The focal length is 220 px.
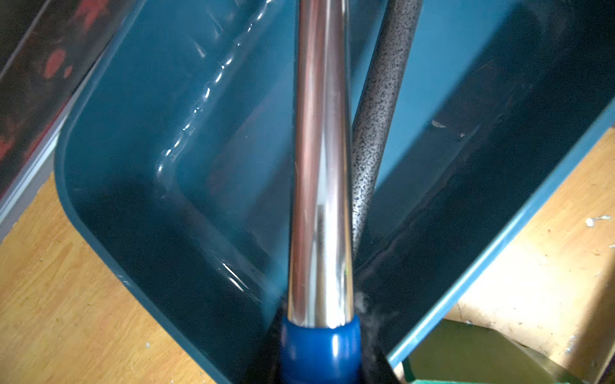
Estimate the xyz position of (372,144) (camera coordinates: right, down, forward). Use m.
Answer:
(0.034, -0.026, 0.124)

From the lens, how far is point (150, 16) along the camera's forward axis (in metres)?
0.135

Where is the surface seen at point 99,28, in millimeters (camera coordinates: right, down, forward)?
(-217, -157, 219)

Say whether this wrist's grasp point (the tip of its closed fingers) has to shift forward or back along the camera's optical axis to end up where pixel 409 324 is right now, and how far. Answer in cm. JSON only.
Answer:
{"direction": "forward", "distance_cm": 2.7}

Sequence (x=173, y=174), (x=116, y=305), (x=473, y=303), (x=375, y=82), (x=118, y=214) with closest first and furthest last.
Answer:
1. (x=375, y=82)
2. (x=118, y=214)
3. (x=473, y=303)
4. (x=173, y=174)
5. (x=116, y=305)

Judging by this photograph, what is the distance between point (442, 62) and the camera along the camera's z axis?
0.569ft

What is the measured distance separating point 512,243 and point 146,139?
30.8 centimetres

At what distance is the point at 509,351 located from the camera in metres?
0.151

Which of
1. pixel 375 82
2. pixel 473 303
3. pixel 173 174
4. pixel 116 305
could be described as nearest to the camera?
pixel 375 82

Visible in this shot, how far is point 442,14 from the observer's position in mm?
173

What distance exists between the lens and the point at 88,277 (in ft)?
0.746

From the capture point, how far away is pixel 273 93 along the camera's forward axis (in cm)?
19.0

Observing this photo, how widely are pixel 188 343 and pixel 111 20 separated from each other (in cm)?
29.9

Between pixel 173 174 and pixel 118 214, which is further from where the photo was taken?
pixel 173 174

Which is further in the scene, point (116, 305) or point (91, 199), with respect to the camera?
point (116, 305)

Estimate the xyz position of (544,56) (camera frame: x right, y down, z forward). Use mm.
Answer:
(177, -98, 164)

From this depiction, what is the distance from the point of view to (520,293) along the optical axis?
172 millimetres

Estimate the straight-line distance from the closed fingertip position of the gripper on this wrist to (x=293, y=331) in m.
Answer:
0.033

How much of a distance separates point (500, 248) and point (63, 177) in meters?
0.259

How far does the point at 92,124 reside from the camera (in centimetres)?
14.3

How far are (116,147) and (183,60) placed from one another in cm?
7.9

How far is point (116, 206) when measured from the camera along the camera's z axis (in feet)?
0.526

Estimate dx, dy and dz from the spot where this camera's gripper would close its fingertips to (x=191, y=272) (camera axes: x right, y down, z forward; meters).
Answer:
(-0.093, 0.006, 0.069)

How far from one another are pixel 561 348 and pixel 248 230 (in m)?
0.270

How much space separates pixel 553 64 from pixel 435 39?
8.8cm

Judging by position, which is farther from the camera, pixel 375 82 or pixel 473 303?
pixel 473 303

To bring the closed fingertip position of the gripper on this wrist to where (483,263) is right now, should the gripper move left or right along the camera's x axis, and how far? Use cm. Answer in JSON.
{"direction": "right", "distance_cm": 8.8}
